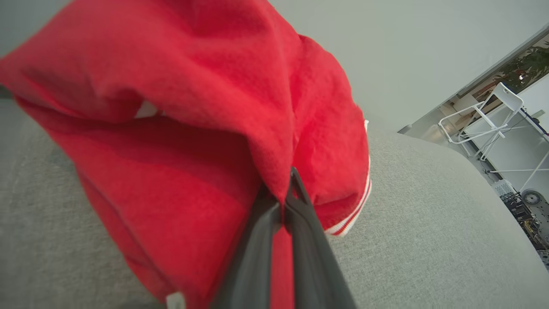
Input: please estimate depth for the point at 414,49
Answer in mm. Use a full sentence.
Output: Measured from the camera, the point at 414,49 is 593 mm away.
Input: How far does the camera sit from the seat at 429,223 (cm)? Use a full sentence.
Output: The distance between the lens and the seat at 429,223 is 26.3 cm.
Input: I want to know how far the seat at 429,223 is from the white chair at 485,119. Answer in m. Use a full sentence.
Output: The actual distance between the seat at 429,223 and the white chair at 485,119 is close to 2.906 m.
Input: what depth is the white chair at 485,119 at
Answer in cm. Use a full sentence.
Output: From the lens, the white chair at 485,119 is about 220.5 cm away.
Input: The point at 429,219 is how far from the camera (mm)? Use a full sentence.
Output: In this image, the depth of the point at 429,219 is roughly 271 mm.
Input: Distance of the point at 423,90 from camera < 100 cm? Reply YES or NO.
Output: YES
